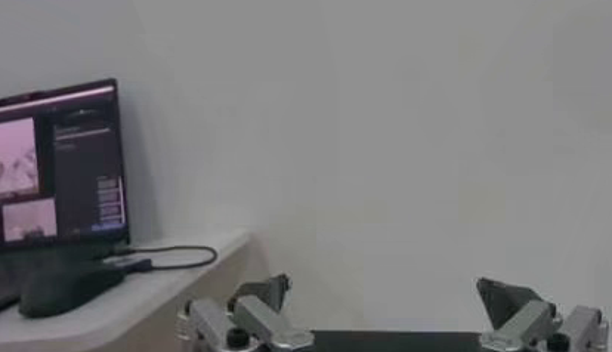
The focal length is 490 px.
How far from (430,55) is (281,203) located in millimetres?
299

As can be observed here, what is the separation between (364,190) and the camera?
0.687 metres

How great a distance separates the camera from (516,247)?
639 millimetres

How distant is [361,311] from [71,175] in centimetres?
47.0

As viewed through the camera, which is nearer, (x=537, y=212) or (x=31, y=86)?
(x=537, y=212)

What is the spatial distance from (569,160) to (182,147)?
0.551 meters

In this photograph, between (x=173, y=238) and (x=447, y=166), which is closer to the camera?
(x=447, y=166)

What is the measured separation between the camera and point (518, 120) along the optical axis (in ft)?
2.022

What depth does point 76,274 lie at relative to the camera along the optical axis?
1.703 feet

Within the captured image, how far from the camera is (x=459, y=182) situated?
2.129 feet

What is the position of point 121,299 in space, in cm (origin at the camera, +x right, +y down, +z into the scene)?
(-17.7, 12.0, 49.9)

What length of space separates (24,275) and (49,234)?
156mm

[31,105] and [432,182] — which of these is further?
[31,105]

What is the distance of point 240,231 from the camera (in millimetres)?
723

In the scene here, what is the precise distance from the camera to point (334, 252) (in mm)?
714

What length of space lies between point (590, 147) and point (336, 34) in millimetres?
373

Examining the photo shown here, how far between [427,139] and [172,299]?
1.539 ft

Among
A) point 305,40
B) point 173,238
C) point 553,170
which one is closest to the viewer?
point 553,170

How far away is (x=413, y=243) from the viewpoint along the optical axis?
0.679 metres

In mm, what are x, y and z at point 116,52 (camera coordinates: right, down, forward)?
(-281, -185, 762)

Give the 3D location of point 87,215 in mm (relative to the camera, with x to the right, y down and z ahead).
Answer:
(-313, 56, 750)

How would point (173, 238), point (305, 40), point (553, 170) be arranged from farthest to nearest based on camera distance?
point (173, 238), point (305, 40), point (553, 170)

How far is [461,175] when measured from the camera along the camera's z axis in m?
0.647
